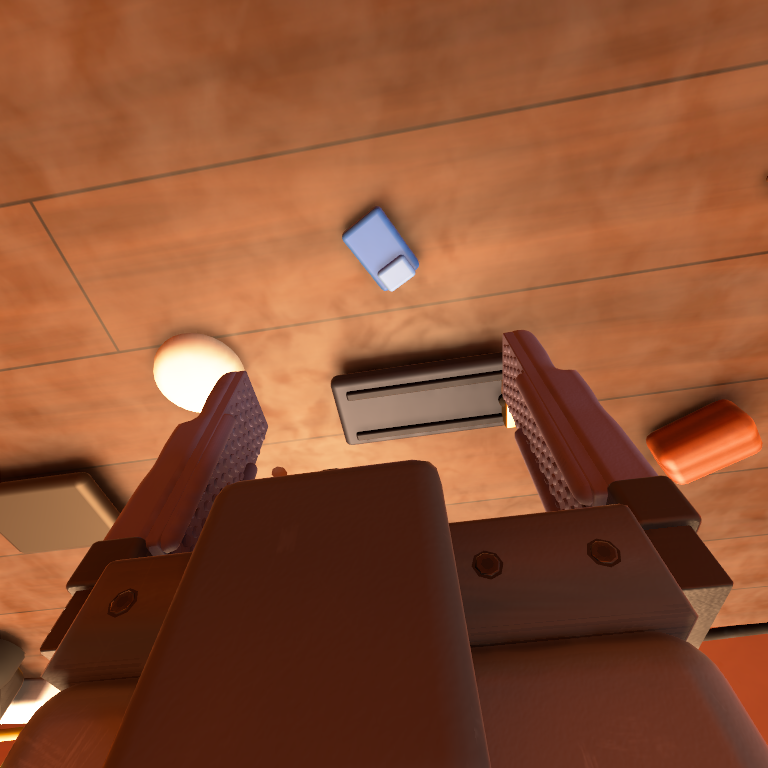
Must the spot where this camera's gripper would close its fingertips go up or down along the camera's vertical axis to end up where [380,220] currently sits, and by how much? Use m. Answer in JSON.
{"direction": "up", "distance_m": 0.110}

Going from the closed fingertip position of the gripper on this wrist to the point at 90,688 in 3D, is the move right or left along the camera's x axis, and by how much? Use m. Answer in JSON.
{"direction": "left", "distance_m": 0.040}

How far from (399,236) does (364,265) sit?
0.105 ft

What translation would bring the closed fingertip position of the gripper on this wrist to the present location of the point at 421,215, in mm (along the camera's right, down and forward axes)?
(29, -118, 131)

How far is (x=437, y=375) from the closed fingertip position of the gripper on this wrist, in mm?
180

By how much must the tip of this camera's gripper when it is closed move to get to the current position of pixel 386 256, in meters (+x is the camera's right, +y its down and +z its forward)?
(0.004, -0.090, 0.134)

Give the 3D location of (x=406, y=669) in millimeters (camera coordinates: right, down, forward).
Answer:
(2, 24, 35)

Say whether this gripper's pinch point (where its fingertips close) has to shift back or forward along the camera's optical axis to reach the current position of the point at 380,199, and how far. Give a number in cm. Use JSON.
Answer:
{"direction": "forward", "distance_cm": 12.5}

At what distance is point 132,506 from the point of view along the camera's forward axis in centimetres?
10.2

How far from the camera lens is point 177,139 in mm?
262

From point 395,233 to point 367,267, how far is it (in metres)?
0.03

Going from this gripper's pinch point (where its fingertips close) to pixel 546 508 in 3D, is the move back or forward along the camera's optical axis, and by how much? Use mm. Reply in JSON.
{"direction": "back", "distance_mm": 47}

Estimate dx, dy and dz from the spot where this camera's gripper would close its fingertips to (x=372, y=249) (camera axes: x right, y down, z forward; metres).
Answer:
(-0.006, -0.094, 0.131)

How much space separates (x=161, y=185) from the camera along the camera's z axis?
27.7 centimetres

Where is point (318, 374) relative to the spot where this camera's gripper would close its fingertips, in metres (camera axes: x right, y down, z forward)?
(-0.055, -0.008, 0.203)

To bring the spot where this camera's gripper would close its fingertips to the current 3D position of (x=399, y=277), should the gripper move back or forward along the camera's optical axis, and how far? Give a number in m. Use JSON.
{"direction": "forward", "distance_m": 0.137}

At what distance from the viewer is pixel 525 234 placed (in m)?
0.30

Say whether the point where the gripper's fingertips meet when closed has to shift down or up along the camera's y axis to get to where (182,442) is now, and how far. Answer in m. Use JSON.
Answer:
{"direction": "down", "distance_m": 0.018}

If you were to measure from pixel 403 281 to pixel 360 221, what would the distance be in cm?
5.1

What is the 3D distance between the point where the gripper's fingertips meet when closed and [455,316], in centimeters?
19.2
